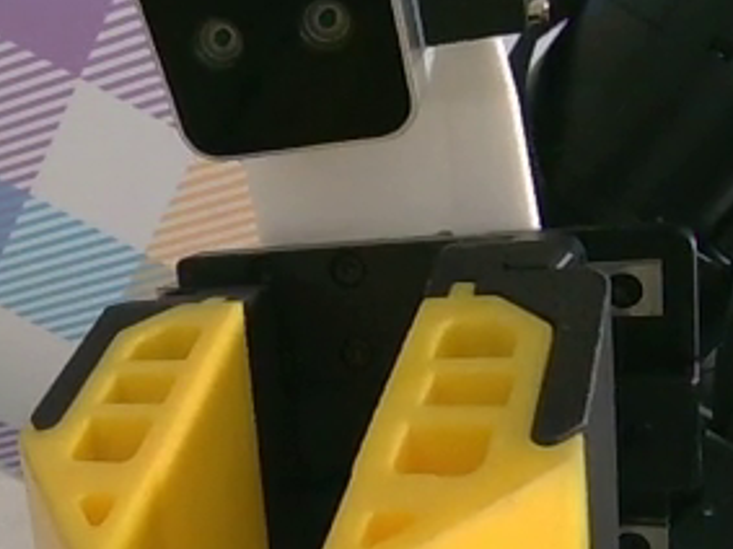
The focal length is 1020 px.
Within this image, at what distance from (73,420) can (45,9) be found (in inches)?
21.45

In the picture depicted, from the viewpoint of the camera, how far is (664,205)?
0.235m

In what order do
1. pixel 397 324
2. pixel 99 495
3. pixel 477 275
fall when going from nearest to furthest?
pixel 99 495 → pixel 477 275 → pixel 397 324

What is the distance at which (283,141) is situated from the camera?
0.594 ft

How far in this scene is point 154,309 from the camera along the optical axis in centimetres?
16.8

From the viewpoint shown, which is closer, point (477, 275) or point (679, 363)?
point (477, 275)

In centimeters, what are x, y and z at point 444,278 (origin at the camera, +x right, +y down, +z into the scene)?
(1.1, 0.1, 16.0)

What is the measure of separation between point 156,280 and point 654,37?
508 mm

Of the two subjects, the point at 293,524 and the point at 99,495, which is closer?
the point at 99,495

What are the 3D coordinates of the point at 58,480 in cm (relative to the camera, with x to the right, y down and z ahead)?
(-4.0, 2.7, 12.8)

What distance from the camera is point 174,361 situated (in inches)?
5.98

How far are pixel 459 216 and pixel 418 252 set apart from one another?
13 mm

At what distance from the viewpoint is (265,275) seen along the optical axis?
7.18 inches

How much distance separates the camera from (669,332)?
0.594 feet

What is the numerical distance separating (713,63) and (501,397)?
12.2cm

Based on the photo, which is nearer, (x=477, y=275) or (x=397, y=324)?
(x=477, y=275)

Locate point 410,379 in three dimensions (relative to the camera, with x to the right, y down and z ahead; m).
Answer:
(0.005, 0.014, 0.135)

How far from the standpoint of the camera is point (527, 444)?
0.120 metres

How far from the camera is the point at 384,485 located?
4.60 inches

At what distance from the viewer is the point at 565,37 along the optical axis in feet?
0.809

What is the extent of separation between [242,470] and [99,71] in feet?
1.745

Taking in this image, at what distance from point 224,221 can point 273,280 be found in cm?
50.5

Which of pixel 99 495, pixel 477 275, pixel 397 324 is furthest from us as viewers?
pixel 397 324
